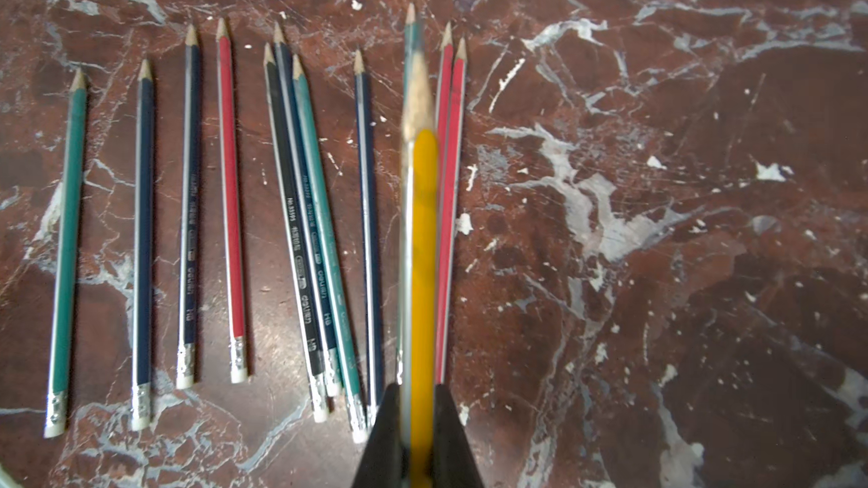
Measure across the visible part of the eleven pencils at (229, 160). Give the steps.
Actual size ≈ 18.1 cm
Edges: (223, 19), (240, 382)
Apparent size = √((240 − 223)² + (382 − 19)²) = 363 px
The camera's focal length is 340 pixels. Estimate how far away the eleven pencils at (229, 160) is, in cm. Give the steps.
Distance from the camera = focal length × actual size / apparent size = 340 × 18.1 / 363 = 17.0 cm
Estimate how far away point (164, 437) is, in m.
0.17
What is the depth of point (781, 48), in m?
0.16
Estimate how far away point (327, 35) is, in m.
0.19
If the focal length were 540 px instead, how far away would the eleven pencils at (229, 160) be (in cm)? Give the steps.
Distance from the camera = focal length × actual size / apparent size = 540 × 18.1 / 363 = 26.9 cm
